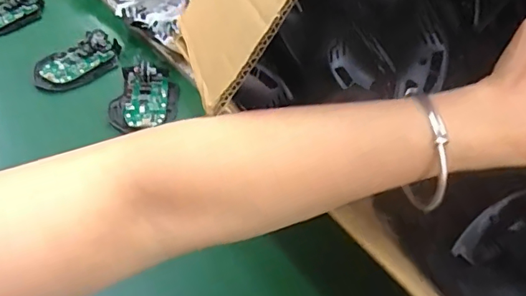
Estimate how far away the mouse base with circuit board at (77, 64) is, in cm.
61.6
